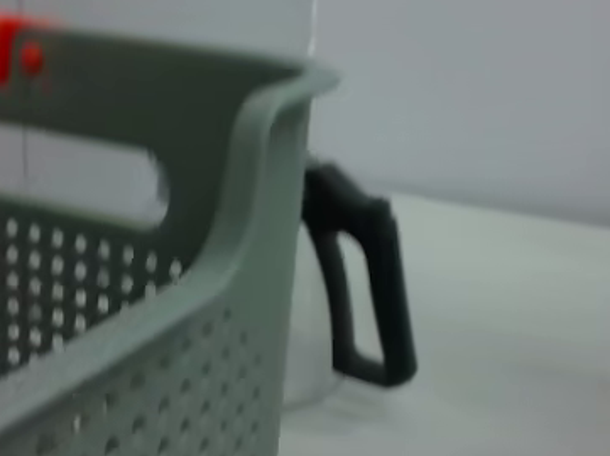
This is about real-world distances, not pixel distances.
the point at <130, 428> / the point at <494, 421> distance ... 0.32 m
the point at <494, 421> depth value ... 0.50 m
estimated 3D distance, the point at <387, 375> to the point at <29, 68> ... 0.22 m
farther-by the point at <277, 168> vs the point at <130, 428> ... 0.04 m
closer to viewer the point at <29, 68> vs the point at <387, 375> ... the point at <29, 68>
